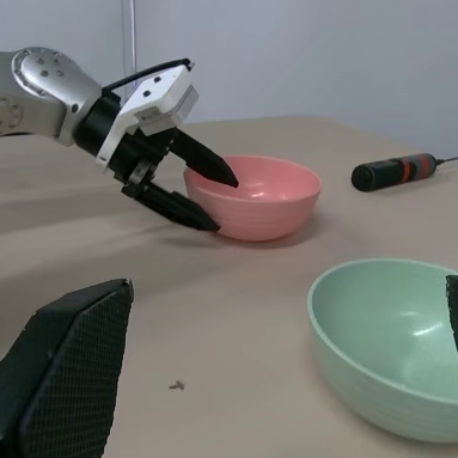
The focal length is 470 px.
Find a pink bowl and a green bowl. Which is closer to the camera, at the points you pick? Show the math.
Pink bowl: at (272, 202), depth: about 39.5 cm
Green bowl: at (386, 349), depth: about 30.7 cm
Depths: 30.7 < 39.5
Answer: green bowl
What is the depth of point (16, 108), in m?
0.36
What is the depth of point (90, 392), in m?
0.08
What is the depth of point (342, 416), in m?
0.26
